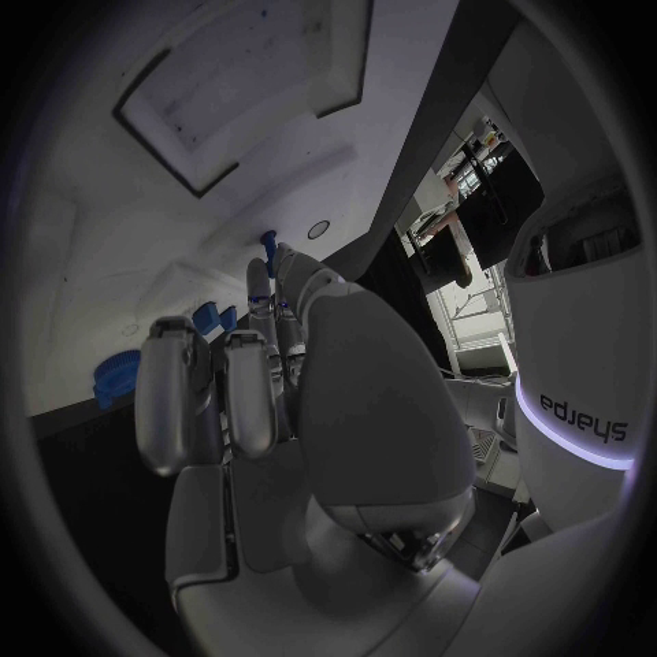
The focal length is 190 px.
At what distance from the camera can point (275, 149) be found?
0.070 m

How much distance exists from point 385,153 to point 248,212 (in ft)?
0.350

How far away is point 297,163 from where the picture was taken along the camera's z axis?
0.277ft

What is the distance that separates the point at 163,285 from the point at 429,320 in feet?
5.141

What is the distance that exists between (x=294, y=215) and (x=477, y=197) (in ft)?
3.869

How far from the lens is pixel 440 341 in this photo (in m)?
1.306

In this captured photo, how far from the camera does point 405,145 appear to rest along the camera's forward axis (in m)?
0.115

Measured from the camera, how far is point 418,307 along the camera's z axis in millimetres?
1342

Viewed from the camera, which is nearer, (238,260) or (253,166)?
(253,166)

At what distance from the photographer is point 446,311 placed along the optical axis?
3.385m

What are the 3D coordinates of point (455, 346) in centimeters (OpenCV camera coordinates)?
(297.6, 35.2, 355.6)

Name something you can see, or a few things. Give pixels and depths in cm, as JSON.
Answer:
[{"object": "slim blue peg", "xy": [268, 248], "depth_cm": 11.8}]

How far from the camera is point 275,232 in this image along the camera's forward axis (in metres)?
0.121

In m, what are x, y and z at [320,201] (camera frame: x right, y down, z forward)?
(-0.002, -0.073, 0.122)

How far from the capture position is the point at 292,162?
8.2cm

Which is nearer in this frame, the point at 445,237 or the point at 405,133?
the point at 405,133

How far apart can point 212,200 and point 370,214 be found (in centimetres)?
18.1

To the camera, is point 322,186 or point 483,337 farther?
point 483,337
